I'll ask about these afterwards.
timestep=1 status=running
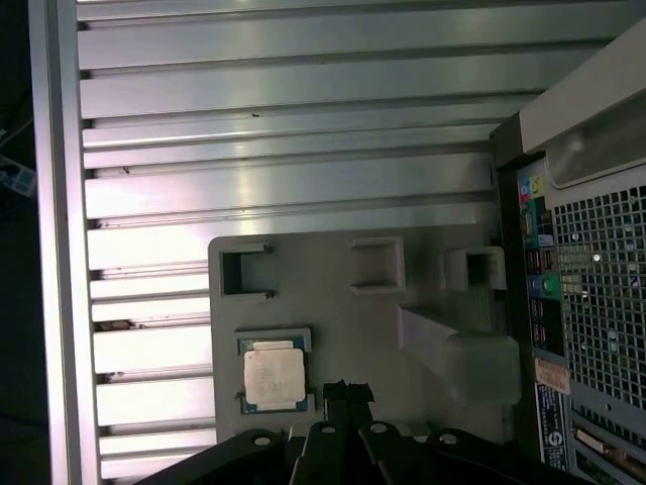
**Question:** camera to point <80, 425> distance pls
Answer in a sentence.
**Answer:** Looking through the camera, point <80, 425> is about 11.9 inches away.

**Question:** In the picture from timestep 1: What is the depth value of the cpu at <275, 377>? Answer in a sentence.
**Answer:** The depth of the cpu at <275, 377> is 11.3 inches.

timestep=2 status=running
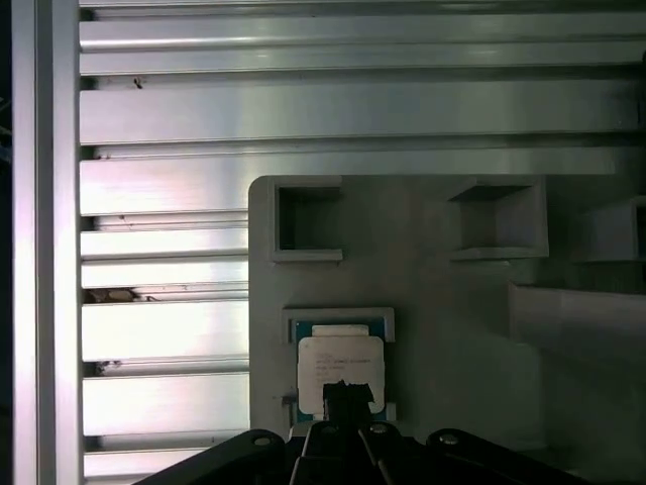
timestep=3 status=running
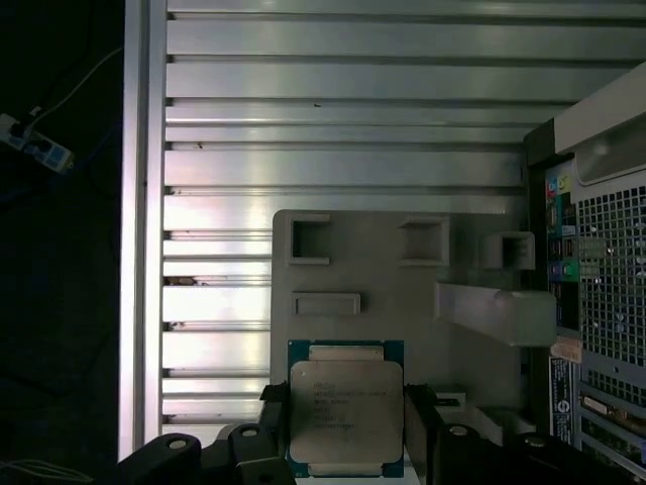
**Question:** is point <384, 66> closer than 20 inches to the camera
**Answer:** yes

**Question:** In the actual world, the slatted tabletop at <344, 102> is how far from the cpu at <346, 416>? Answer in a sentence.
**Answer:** The direct distance between the slatted tabletop at <344, 102> and the cpu at <346, 416> works out to 11.4 inches.

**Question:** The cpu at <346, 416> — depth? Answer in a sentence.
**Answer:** The camera sees the cpu at <346, 416> at a depth of 5.7 inches.

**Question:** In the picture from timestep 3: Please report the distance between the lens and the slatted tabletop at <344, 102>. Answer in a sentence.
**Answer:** From the lens, the slatted tabletop at <344, 102> is about 14.1 inches away.

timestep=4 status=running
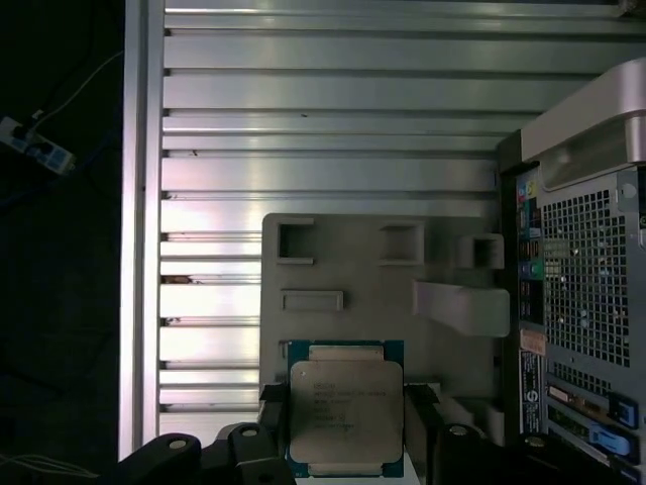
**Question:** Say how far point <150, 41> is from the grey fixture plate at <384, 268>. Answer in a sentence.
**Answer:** As the crow flies, point <150, 41> to the grey fixture plate at <384, 268> is 12.3 inches.

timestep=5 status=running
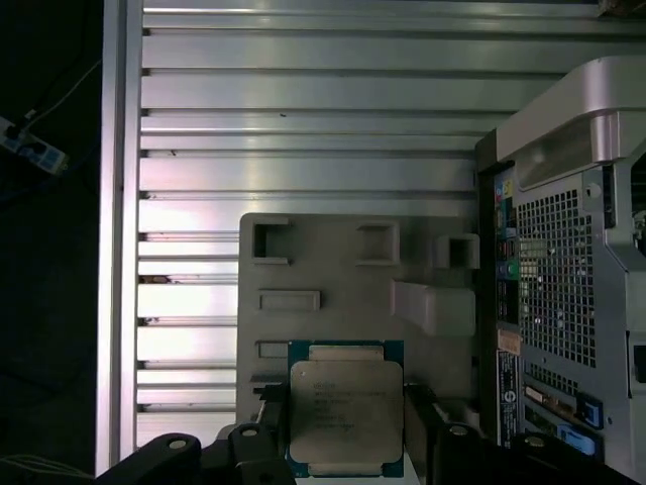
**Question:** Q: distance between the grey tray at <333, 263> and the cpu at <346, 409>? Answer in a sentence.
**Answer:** distance from the grey tray at <333, 263> to the cpu at <346, 409> is roughly 9.1 inches

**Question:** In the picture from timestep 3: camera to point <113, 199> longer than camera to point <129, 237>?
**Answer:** yes

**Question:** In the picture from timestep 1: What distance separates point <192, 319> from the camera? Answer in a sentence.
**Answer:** The distance between the lens and point <192, 319> is 12.1 inches.

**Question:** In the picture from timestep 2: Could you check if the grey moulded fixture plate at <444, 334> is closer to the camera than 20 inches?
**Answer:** yes

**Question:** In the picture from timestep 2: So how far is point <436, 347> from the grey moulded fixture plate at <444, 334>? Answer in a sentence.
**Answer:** The straight-line distance between point <436, 347> and the grey moulded fixture plate at <444, 334> is 0.3 inches.

